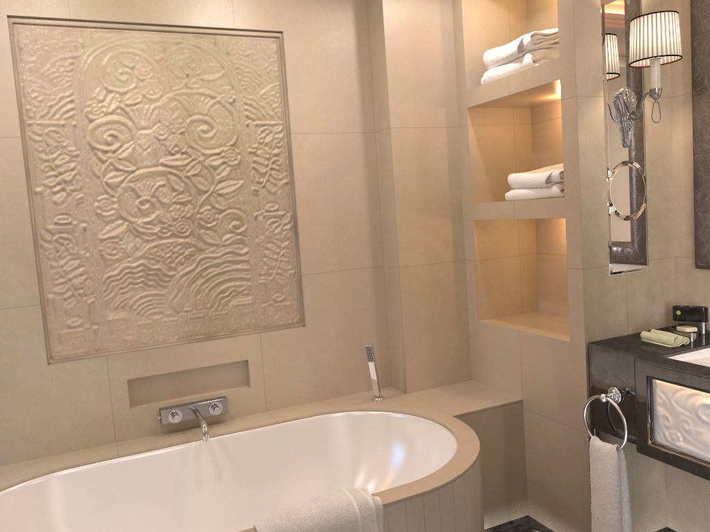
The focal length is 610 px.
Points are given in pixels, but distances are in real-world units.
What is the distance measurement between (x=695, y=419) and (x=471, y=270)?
49.0 inches

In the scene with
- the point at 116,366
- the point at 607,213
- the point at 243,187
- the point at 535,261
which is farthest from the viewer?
the point at 535,261

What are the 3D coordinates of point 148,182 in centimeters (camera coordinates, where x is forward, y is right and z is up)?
(254, -85, 35)

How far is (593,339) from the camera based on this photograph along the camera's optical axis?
2.35m

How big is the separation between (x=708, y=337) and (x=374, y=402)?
1.38 meters

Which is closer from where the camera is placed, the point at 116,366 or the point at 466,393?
the point at 116,366

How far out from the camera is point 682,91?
7.90 feet

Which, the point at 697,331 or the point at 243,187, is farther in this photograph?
the point at 243,187

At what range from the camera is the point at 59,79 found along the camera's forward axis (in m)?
2.38

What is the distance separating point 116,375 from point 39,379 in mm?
279

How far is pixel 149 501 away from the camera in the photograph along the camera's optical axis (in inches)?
93.2

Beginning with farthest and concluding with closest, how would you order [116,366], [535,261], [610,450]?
[535,261] > [116,366] > [610,450]

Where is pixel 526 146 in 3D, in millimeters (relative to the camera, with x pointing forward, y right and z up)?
(3023, 844, 588)

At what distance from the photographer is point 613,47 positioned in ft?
7.58

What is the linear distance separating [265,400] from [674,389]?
1.65m

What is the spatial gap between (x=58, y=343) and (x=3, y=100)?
3.10ft

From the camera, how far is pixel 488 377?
2928 millimetres

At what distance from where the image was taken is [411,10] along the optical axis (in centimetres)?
280

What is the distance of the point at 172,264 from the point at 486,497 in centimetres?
167

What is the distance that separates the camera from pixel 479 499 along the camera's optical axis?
2.15 metres

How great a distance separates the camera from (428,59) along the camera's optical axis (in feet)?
9.36

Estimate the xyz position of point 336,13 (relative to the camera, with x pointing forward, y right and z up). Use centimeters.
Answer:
(281, -8, 116)

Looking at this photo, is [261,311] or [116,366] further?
[261,311]
